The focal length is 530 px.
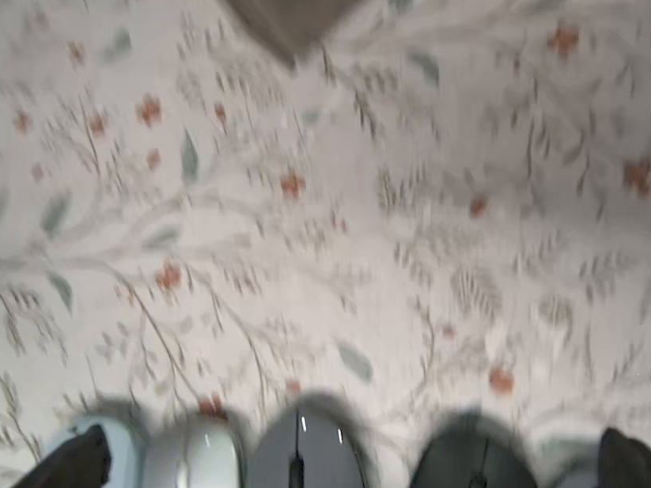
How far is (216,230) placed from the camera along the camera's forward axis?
31.8cm

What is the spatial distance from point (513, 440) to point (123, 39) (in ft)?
1.051

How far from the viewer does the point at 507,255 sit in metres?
0.270

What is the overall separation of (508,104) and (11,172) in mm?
319

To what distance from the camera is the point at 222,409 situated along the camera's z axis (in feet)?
1.020

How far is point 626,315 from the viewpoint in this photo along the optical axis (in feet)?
0.830

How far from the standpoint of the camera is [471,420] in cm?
27.3

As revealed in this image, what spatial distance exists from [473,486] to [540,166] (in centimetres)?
14.6

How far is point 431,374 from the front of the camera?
27.9 cm

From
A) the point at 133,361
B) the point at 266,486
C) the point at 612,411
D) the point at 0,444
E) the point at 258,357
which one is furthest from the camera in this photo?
the point at 0,444

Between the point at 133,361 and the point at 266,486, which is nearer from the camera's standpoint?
the point at 266,486

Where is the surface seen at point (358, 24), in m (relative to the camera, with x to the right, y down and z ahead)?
(0.020, -0.122, 0.300)

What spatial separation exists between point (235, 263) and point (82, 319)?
103 millimetres

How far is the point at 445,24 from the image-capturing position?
0.286m

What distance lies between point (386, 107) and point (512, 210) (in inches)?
3.41

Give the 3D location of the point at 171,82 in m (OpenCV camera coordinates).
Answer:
(-0.097, -0.097, 0.334)

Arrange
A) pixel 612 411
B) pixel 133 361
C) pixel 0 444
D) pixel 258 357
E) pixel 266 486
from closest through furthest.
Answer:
pixel 612 411, pixel 266 486, pixel 258 357, pixel 133 361, pixel 0 444

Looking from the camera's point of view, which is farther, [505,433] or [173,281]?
[173,281]

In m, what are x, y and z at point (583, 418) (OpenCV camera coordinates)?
(0.123, 0.075, 0.257)

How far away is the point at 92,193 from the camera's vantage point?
344 mm

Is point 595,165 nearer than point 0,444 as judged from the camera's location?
Yes

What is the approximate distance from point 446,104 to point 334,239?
93 millimetres

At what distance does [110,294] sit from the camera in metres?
0.336
